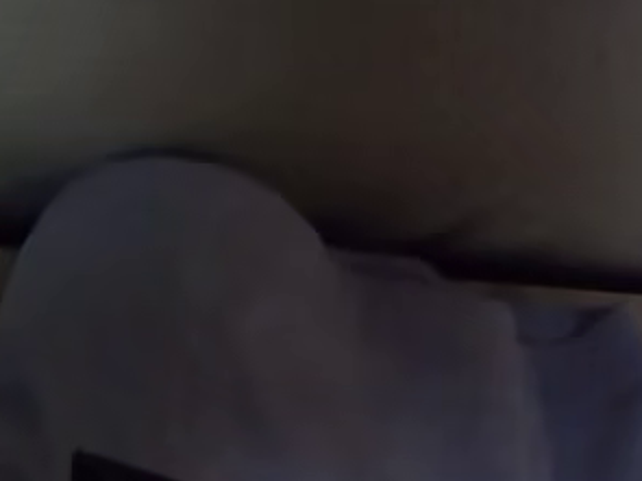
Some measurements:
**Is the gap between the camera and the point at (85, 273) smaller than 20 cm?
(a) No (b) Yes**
(b)

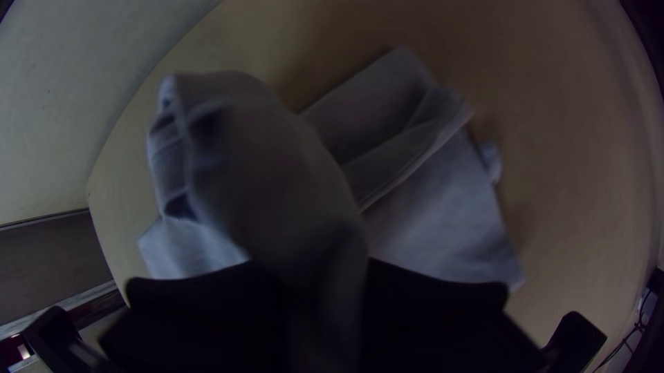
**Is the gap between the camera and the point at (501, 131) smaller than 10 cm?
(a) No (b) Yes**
(a)

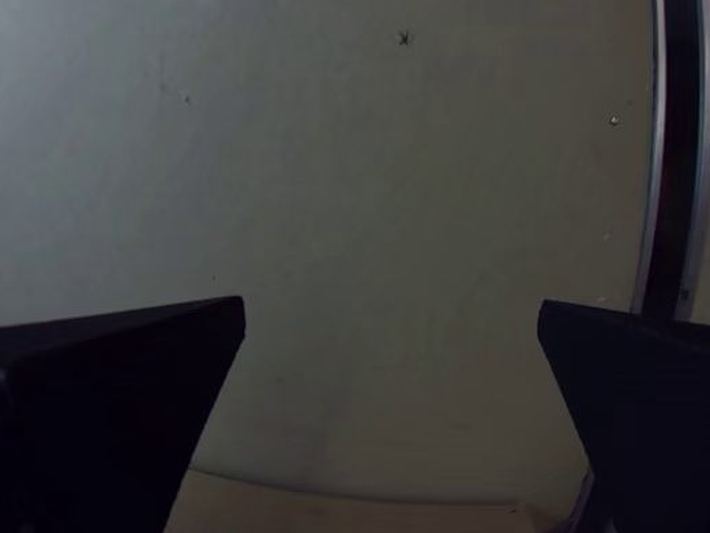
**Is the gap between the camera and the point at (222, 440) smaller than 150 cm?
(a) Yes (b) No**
(a)

